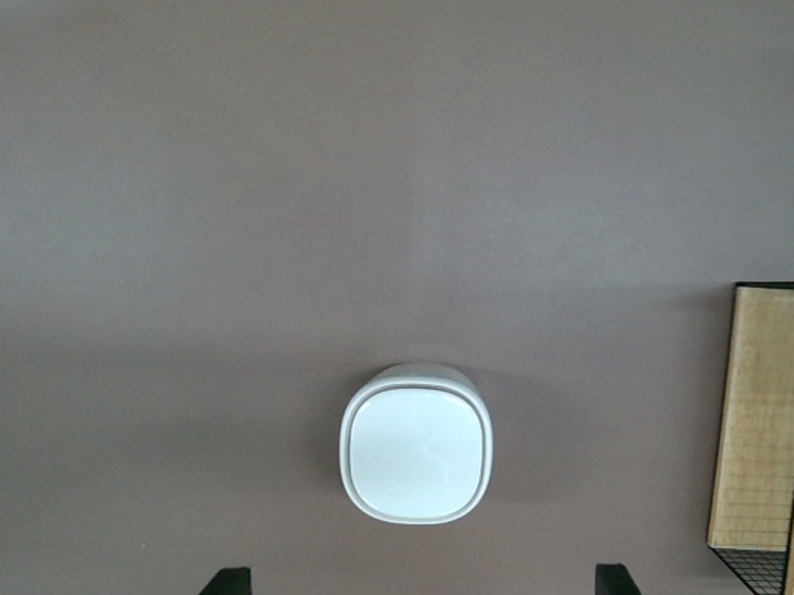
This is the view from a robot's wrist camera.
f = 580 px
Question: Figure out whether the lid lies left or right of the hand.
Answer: left

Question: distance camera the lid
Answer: 501mm

